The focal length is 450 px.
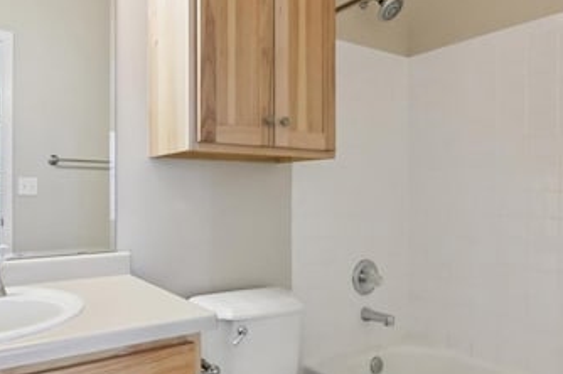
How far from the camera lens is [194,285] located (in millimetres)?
1622

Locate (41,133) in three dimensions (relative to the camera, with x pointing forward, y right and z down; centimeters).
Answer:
(129, -75, -17)

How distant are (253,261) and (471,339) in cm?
111

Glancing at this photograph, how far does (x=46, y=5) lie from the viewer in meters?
1.30

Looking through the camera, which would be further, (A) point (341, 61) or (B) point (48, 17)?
(A) point (341, 61)

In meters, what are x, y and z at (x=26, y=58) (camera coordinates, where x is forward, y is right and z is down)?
(1.26, -0.78, -0.40)

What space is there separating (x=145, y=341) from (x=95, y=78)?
91 centimetres

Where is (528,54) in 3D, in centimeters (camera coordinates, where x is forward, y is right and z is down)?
(208, 98, -54)

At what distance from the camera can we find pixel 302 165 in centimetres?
197

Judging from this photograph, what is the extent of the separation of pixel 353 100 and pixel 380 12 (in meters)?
0.43

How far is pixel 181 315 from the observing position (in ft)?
3.10

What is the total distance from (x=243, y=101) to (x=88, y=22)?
1.89 feet

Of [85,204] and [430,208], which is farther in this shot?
[430,208]

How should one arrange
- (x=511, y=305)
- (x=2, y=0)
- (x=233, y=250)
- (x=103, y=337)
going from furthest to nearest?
1. (x=511, y=305)
2. (x=233, y=250)
3. (x=2, y=0)
4. (x=103, y=337)

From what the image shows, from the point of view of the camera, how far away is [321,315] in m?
2.04

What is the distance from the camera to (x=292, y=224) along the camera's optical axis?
6.37 ft

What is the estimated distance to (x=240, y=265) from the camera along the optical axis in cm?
176

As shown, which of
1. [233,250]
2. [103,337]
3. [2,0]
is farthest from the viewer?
[233,250]

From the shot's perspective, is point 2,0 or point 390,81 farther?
point 390,81

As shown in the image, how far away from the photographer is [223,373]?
57.5 inches

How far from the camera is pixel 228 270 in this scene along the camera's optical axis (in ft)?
5.66

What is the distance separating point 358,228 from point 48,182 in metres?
1.42

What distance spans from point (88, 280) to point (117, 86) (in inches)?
25.1
